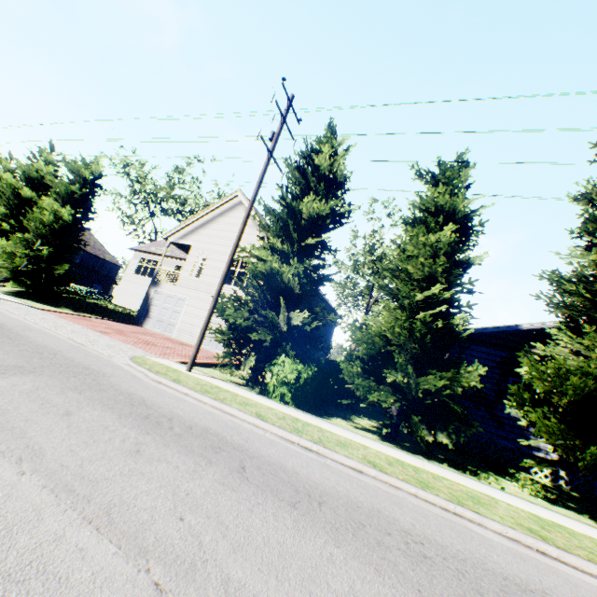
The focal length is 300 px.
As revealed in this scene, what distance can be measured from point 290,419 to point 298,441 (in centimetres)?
167

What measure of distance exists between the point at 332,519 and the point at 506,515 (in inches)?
161

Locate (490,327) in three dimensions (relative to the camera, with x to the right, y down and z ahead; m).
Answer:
(7.94, 1.22, 12.37)

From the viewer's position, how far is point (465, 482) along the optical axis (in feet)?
22.7

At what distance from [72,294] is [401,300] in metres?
25.1

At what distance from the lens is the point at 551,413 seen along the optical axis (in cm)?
840

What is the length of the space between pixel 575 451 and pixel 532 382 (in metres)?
2.95

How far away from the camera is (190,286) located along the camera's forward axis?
20.8 metres

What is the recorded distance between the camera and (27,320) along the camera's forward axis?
10766 mm

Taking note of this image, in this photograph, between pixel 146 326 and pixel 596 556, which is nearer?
pixel 596 556

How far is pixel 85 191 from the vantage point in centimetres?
2000

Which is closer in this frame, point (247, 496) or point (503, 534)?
point (247, 496)

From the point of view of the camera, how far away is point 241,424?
20.2 ft

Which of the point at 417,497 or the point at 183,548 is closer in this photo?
the point at 183,548

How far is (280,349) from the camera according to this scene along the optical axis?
11.9 meters

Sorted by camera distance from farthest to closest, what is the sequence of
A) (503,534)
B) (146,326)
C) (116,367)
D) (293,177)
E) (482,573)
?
(146,326)
(293,177)
(116,367)
(503,534)
(482,573)

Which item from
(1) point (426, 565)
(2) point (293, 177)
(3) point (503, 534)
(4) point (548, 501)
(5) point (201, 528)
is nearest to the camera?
(5) point (201, 528)

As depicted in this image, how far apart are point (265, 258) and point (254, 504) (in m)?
8.76

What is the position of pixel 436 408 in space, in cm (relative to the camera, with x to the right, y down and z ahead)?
(453, 361, 982)

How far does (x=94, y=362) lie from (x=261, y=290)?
6.30 meters

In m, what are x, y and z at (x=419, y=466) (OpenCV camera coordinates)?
(2.82, 3.93, 6.97)

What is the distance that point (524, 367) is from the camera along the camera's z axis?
1020 cm

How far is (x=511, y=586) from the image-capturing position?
3.19 m
